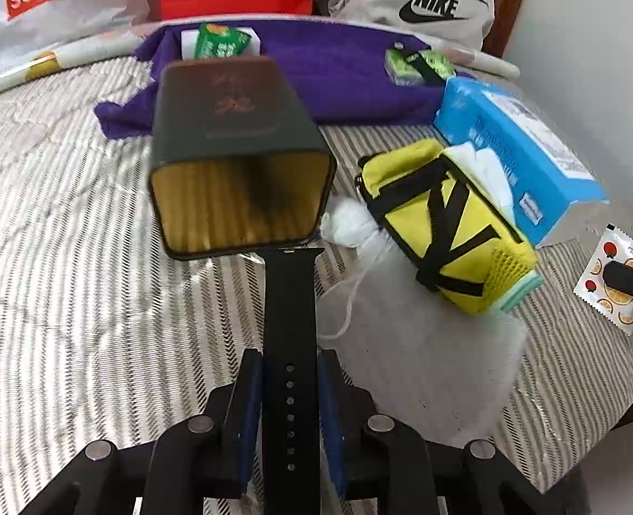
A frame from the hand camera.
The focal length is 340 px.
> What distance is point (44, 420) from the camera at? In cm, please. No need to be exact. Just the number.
10
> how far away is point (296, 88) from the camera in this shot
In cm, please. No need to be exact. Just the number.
22
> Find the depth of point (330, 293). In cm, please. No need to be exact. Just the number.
17
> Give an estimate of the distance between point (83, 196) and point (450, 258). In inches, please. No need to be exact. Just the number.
9
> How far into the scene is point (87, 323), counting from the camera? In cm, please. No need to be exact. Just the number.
13
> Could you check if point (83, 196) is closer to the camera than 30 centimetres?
yes
